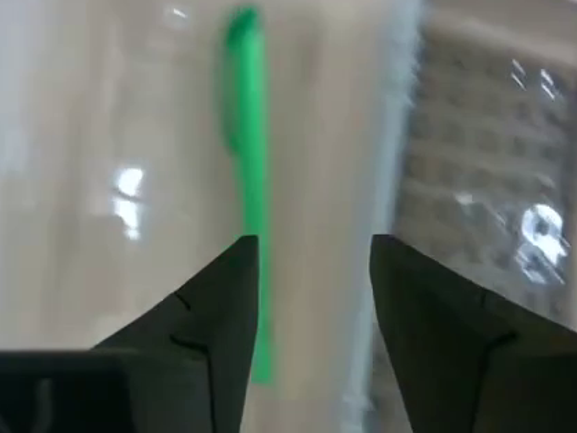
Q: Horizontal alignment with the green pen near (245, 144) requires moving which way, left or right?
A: Left, that's it.
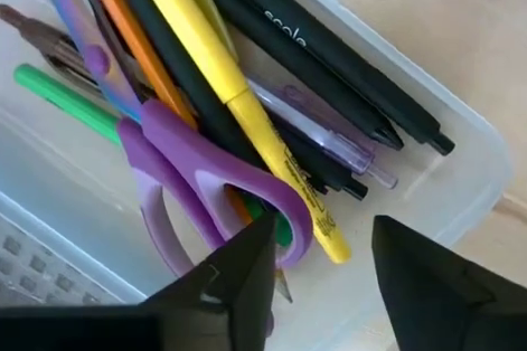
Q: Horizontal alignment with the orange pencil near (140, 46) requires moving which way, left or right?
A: Left, that's it.
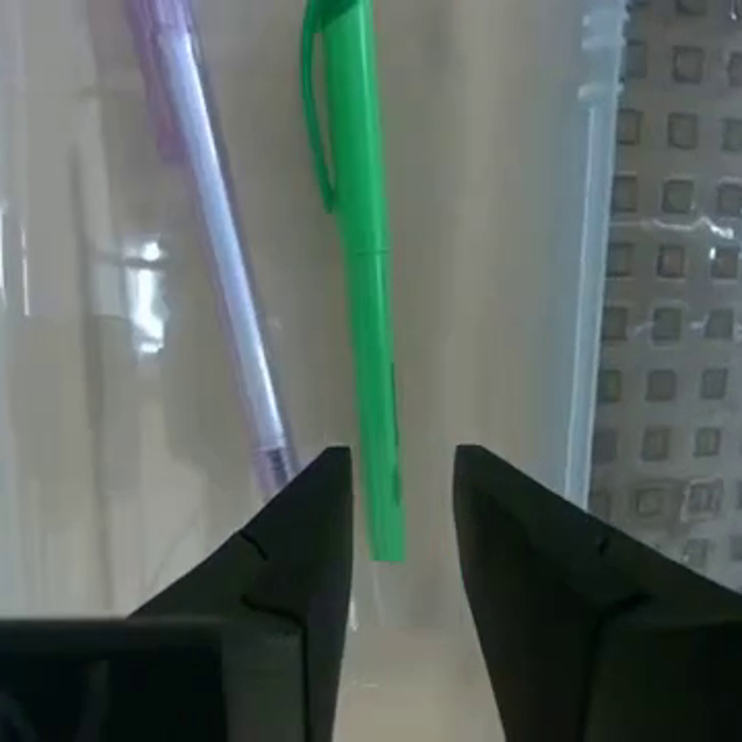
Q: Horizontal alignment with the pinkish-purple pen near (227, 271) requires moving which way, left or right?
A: Left, that's it.
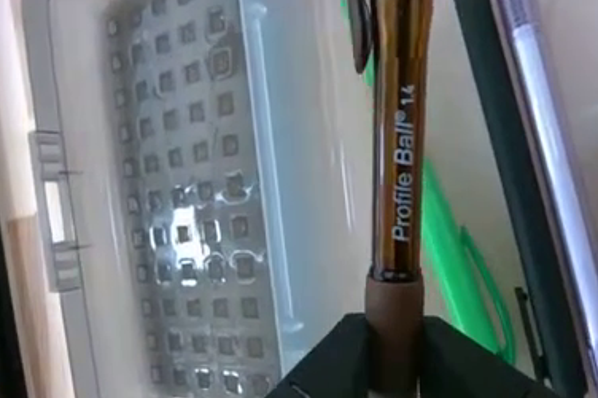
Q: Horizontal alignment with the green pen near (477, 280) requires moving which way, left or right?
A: Right, that's it.
